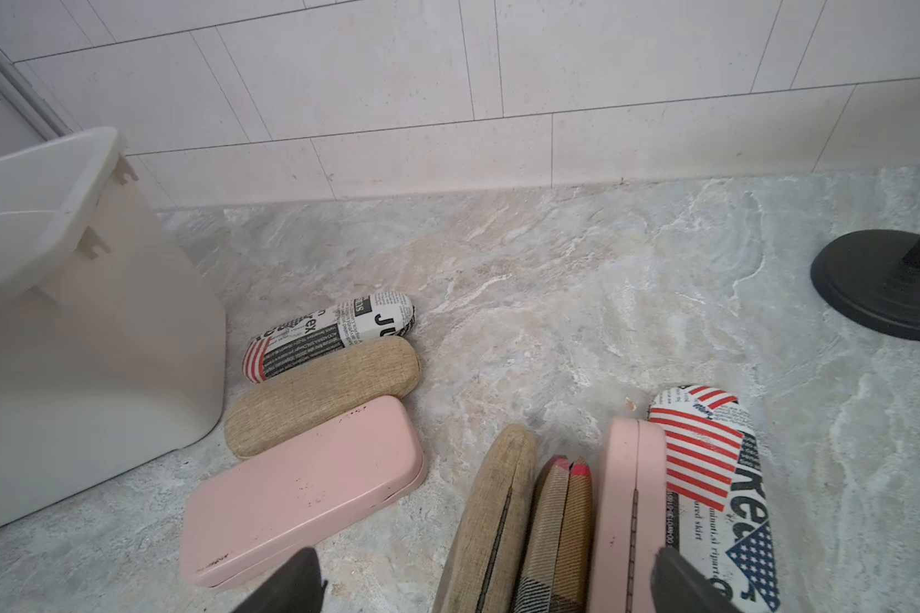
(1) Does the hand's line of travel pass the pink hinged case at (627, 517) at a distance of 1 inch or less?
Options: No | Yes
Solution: No
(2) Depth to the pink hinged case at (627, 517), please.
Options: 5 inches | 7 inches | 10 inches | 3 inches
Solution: 7 inches
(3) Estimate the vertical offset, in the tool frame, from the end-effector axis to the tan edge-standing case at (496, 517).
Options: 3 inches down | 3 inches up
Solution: 3 inches down
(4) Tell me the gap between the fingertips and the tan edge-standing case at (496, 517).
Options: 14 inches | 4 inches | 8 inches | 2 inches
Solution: 4 inches
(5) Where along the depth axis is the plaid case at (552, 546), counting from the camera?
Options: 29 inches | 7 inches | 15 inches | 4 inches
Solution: 7 inches
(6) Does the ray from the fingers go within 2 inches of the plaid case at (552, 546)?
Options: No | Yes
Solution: No
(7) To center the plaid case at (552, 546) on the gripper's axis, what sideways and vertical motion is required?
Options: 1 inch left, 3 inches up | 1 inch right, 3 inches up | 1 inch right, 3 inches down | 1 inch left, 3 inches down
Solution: 1 inch right, 3 inches down
